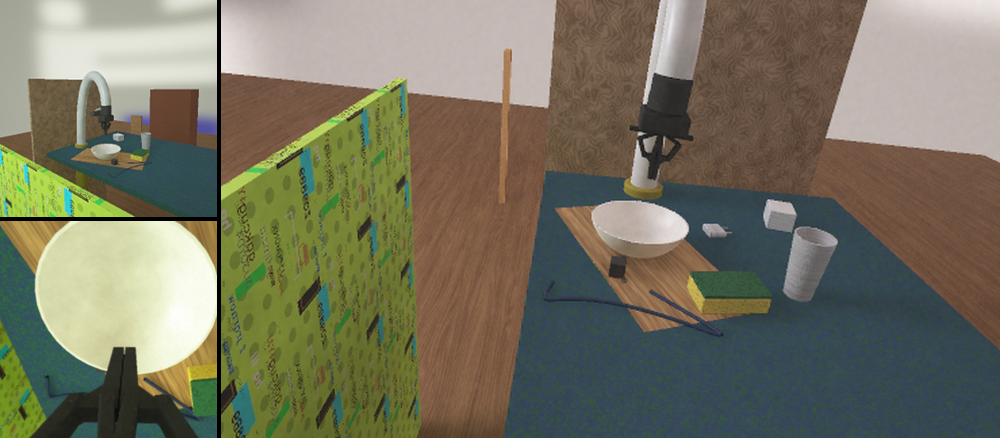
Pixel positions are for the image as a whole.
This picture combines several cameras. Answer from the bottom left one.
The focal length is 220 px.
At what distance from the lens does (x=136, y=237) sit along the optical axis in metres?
0.210

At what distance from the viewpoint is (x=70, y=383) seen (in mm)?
371

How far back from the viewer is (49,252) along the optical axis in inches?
7.78

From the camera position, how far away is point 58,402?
1.324 ft

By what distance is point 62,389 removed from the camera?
0.382 metres

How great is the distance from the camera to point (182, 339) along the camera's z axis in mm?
240

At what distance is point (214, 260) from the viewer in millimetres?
220

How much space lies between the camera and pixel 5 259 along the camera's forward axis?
26.7cm
